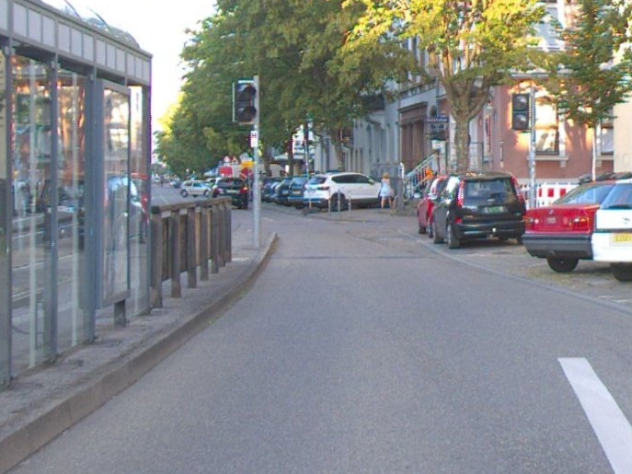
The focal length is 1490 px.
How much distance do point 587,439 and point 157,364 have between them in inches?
187

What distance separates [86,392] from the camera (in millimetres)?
10106

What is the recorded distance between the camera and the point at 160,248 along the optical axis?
16.3 metres

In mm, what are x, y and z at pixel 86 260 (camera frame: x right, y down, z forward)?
(-1930, 183, 13010)

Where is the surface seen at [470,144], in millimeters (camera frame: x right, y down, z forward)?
(5567, -3199, 53316)

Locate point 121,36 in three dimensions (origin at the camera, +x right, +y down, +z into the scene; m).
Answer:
(-1.85, -1.84, 14.52)

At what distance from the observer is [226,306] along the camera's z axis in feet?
58.6

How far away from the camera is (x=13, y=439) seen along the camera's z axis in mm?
8298

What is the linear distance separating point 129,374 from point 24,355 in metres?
1.22

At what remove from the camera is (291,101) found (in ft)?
220

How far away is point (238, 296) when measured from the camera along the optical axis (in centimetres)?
1933

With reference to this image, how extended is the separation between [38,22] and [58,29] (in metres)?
0.53

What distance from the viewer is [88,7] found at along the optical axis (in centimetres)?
1440

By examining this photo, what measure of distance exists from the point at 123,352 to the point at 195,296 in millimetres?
5837

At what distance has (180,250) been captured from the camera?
17715mm

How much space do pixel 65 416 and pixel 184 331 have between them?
4.83m

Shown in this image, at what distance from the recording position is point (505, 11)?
1578 inches
